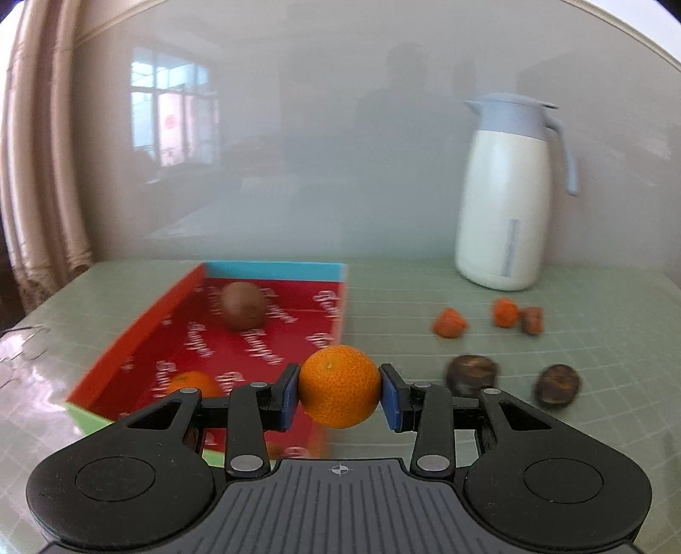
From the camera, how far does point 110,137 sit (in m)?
0.447

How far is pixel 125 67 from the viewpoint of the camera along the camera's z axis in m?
0.384

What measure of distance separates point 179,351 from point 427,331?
0.249 metres

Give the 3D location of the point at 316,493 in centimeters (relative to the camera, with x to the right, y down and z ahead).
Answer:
(-0.5, 3.8, 5.2)

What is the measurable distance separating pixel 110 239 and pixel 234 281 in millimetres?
456

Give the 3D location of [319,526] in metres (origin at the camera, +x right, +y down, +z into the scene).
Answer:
(-0.004, 0.039, 0.043)

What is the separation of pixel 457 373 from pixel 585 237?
1.527ft

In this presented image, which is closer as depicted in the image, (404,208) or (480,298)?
(480,298)

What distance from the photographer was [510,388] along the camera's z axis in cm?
23.5

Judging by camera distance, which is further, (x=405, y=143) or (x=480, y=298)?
(x=405, y=143)

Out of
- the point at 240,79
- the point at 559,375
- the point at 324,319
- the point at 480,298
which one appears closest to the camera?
the point at 559,375

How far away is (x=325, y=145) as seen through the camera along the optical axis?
44.7cm

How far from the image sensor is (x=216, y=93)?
0.416 meters

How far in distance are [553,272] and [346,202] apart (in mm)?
362

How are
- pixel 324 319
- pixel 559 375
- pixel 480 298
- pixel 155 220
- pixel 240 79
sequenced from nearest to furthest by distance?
1. pixel 559 375
2. pixel 324 319
3. pixel 480 298
4. pixel 240 79
5. pixel 155 220

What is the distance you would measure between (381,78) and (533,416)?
0.479 meters

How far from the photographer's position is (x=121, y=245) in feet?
1.793

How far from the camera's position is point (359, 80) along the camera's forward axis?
1.306ft

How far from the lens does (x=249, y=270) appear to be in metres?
0.337

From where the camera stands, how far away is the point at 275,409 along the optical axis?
0.097m

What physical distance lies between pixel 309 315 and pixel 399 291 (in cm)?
12.3

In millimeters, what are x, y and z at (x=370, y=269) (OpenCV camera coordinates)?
(43, -36, 454)

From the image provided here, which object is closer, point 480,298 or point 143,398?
point 143,398
